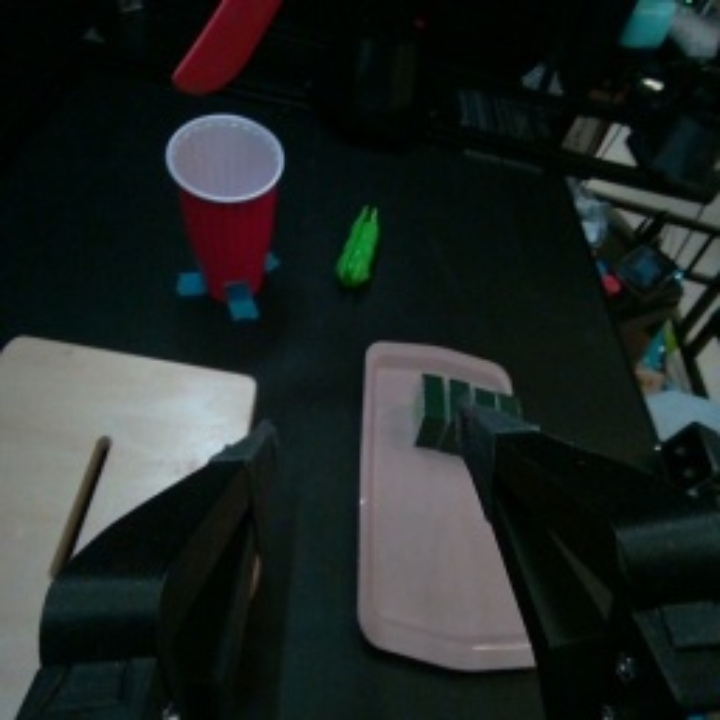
Pixel <358, 341> farther than pixel <82, 606> by?
=> About 15.7 inches
What distance separates the small block at <437, 403> from the camera?
=> About 15.4 inches
Pixel <476, 662> and the small block at <437, 403>: distance?
=> About 6.2 inches
How far is pixel <322, 333> away from pixel <7, 307>?
=> About 11.8 inches
Tell me how far it is between pixel <358, 341> and pixel <383, 209>.
=> About 7.2 inches
How much farther from the viewer is pixel <383, 209> than pixel <322, 333>?
=> About 4.8 inches
How far off is pixel <7, 307> from whoever took this picture?
=> About 16.3 inches
Compare the depth of pixel <364, 260> and pixel <476, 662>. Which is farther?
=> Pixel <364, 260>
